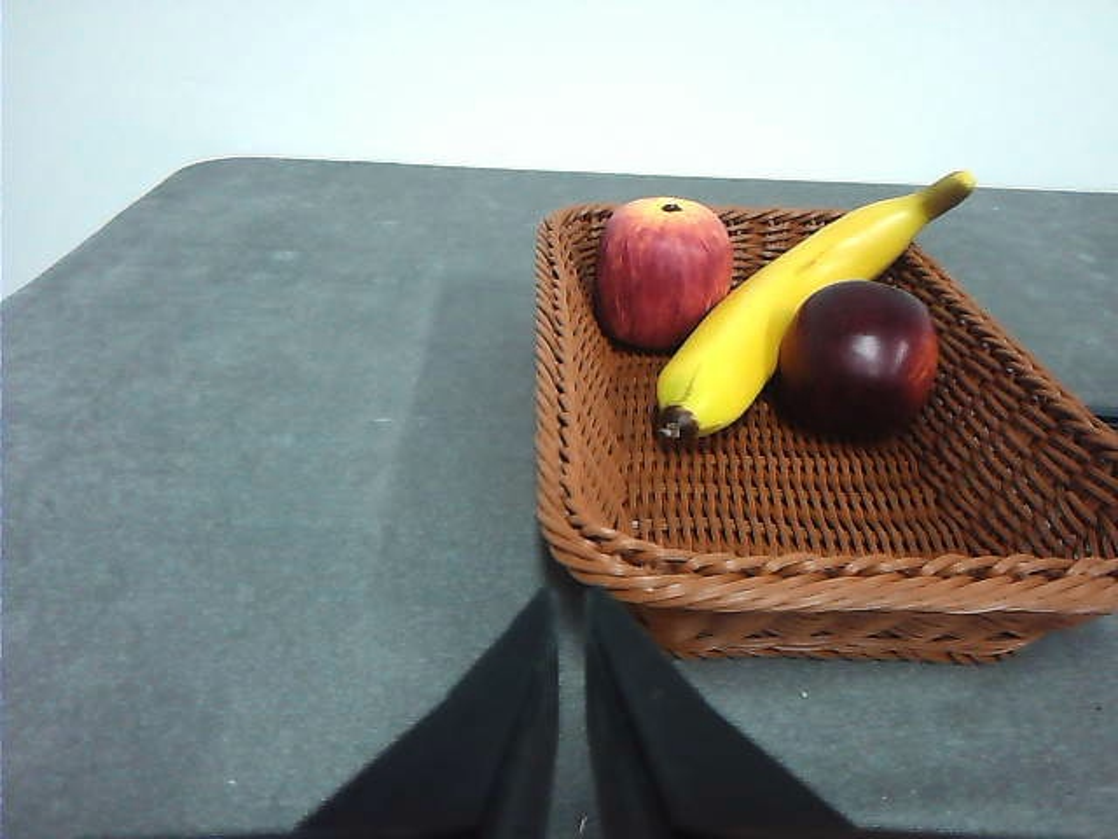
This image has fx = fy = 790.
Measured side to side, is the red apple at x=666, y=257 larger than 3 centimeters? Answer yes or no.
yes
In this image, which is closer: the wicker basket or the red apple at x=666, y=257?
wicker basket
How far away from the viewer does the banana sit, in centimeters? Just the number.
32.6
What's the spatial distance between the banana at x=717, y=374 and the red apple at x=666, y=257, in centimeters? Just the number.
7.3
